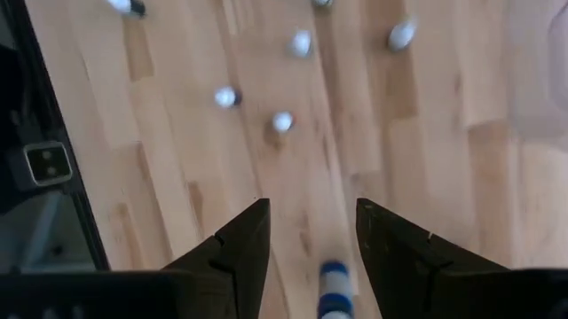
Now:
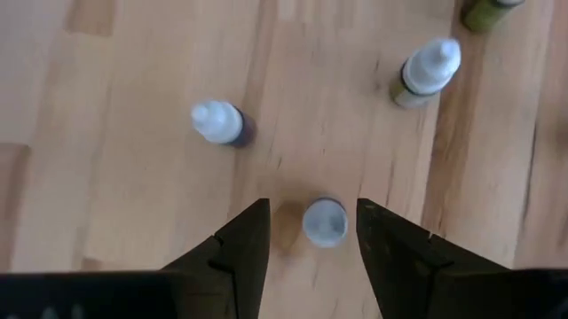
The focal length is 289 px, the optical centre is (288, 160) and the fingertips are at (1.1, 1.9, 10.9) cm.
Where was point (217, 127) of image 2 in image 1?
[225, 100]
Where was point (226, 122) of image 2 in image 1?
[228, 96]
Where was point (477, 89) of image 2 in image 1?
[333, 39]
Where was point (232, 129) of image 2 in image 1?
[231, 98]
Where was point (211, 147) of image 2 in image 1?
[223, 111]
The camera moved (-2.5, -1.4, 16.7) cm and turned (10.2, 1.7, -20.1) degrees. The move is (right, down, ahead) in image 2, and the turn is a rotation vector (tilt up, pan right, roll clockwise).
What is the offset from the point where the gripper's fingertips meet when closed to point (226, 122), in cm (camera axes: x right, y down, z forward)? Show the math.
In image 1: (228, 96)
Lens distortion: small
With the camera's turn undone = (228, 96) rotated by (-10.2, -1.7, 20.1) degrees = (237, 130)
Parallax in x = 237 - 226 = 11 px
Pixels from centre = 237 - 288 = -51 px
Depth = (focal length * move right - pixels from centre * move ahead) / parallax = (289 * (-2.5) - (-51) * 16.7) / 11 = (-722.5 - (-851.7)) / 11 = 129.2 / 11 = 11.7 cm
Right of the camera = (x - centre x) * depth / focal length = (226 - 288) * 11.7 / 289 = -2.5 cm
Down from the camera = (y - centre y) * depth / focal length = (122 - 160) * 11.7 / 289 = -1.5 cm
Offset = (right, down, depth) - fingertips = (-2.5, -1.5, 11.7) - (1.1, 1.9, 10.9) = (-3.6, -3.4, 0.8) cm
Between the fingers? no
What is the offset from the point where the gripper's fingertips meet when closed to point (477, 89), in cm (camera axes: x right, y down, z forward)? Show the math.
In image 1: (333, 39)
Lens distortion: small
With the camera's turn undone = (333, 39) rotated by (-10.2, -1.7, 20.1) degrees = (350, 115)
Parallax in x = 350 - 477 = -127 px
Pixels from centre = 350 - 288 = 62 px
Depth = (focal length * move right - pixels from centre * move ahead) / parallax = (289 * (-2.5) - 62 * 16.7) / (-127) = (-722.5 - 1035.4) / (-127) = -1757.9 / (-127) = 13.8 cm
Right of the camera = (x - centre x) * depth / focal length = (477 - 288) * 13.8 / 289 = 9.0 cm
Down from the camera = (y - centre y) * depth / focal length = (89 - 160) * 13.8 / 289 = -3.4 cm
Offset = (right, down, depth) - fingertips = (9.0, -3.4, 13.8) - (1.1, 1.9, 10.9) = (7.9, -5.3, 2.9) cm
Between the fingers? no
